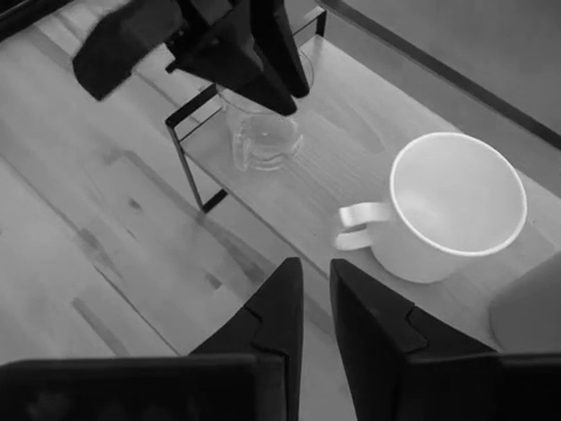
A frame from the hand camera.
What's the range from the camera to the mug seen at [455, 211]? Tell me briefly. 272 mm.
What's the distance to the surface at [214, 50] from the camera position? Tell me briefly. 209 mm from the camera.
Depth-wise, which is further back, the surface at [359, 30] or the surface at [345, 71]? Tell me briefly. The surface at [359, 30] sits farther back.
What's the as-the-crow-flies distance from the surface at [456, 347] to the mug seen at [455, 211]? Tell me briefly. About 234 mm, straight-line.
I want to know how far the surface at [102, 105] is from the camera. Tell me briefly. 553 mm or so.
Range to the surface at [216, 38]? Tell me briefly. I'd estimate 200 mm.
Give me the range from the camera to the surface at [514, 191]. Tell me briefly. The camera is 230 mm from the surface at [514, 191].
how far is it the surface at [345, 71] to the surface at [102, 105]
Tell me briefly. Approximately 363 mm.
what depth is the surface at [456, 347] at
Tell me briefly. I'd estimate 61 mm.
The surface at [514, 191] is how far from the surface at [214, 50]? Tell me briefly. I'd say 197 mm.
